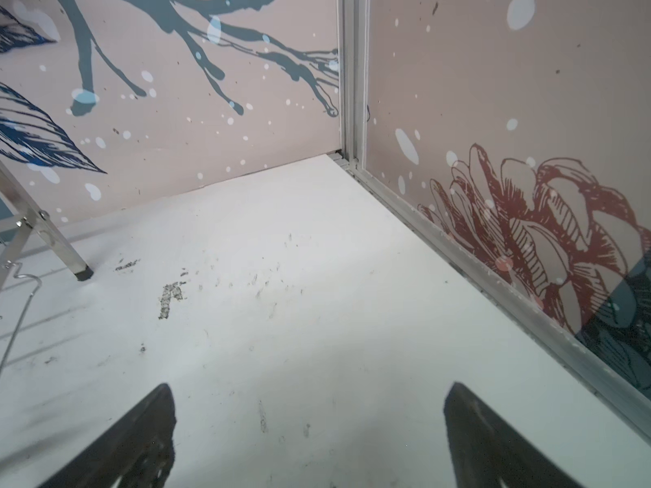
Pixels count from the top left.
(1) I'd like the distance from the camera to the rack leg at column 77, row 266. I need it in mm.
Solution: 300
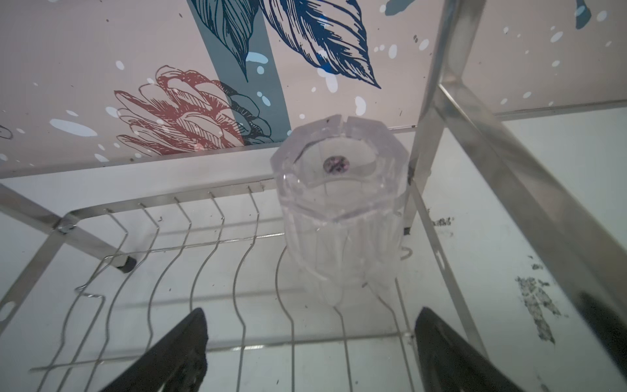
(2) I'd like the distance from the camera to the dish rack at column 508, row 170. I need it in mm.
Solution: 82
